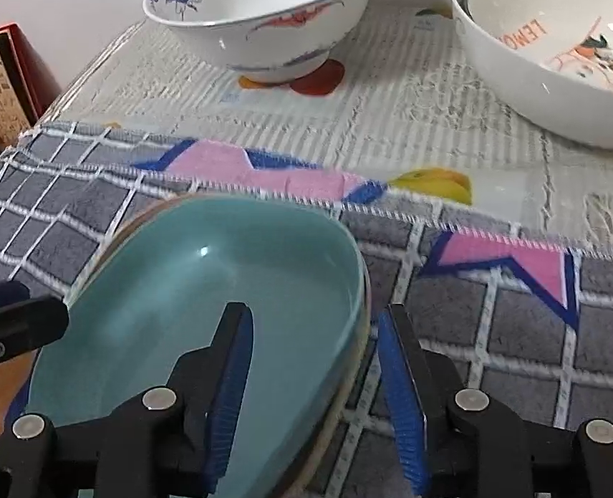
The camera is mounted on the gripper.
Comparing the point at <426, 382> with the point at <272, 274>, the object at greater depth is the point at <272, 274>.
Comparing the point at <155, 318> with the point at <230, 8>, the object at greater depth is the point at <230, 8>.
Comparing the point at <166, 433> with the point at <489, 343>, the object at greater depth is the point at <489, 343>.
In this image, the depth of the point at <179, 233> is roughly 8.4 in.
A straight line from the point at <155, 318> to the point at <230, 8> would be 10.8 in long.
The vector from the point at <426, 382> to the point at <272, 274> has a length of 5.0 in.
